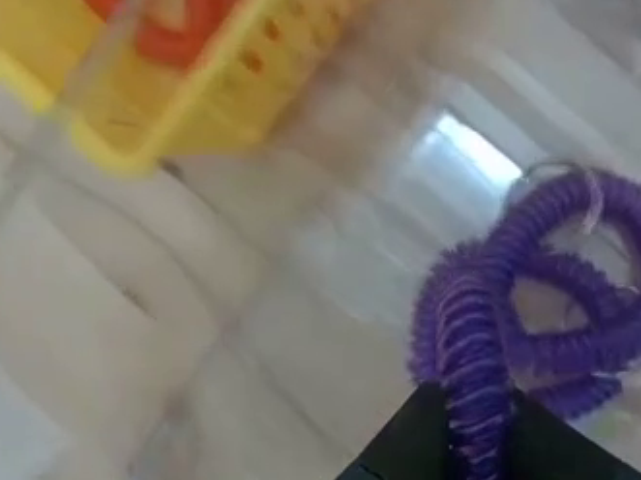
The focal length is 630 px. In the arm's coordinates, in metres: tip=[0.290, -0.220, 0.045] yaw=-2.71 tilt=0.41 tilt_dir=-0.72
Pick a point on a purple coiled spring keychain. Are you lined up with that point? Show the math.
Purple coiled spring keychain: at (564, 353)
Going straight down, the gripper lands at: (489, 376)
Error right in the image ≈ 0.018 m
Error up in the image ≈ 0.007 m
Image right, in the arm's axes = (cos(yaw), sin(yaw)) = (cos(-2.71), sin(-2.71)) = (-0.908, -0.418)
Image up, in the arm's axes = (-sin(yaw), cos(yaw)) = (0.418, -0.908)
Move = error right × image right + error up × image up = 0.018 × (-0.908, -0.418) + 0.007 × (0.418, -0.908) = (-0.013, -0.014) m
Goal = tip + move = (0.290, -0.220) + (-0.013, -0.014) = (0.277, -0.234) m
Length of the move = √((-0.013)² + (-0.014)²) = 0.019 m
Lined up (within 0.02 m)? 0.019 < 0.02, so yes
